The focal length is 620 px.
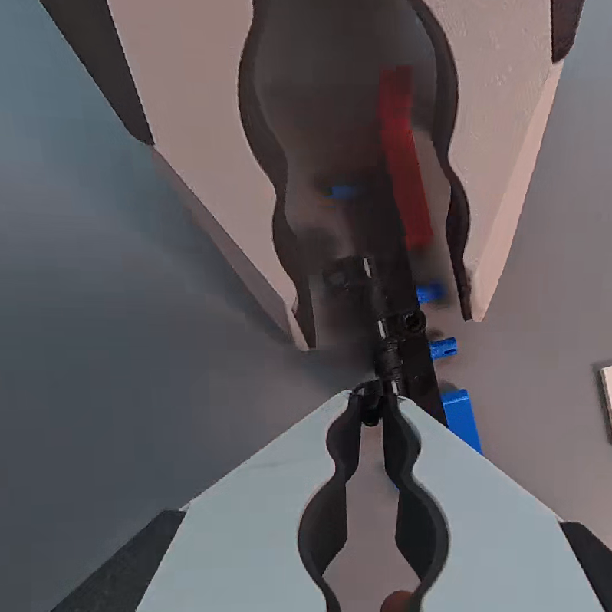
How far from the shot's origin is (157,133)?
135 mm

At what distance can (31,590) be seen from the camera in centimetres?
17.4

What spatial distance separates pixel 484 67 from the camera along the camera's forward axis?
12.6 centimetres

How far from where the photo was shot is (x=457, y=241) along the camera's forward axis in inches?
5.88

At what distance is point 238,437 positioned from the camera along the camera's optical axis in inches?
6.93

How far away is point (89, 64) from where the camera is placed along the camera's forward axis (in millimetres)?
130

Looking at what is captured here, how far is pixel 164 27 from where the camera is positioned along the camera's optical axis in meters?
0.126

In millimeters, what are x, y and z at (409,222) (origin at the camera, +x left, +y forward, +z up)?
(-30, 175, 20)

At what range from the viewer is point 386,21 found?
190 millimetres

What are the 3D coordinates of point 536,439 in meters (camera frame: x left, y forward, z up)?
(-0.068, 0.169, -0.039)

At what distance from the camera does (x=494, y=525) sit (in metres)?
0.085
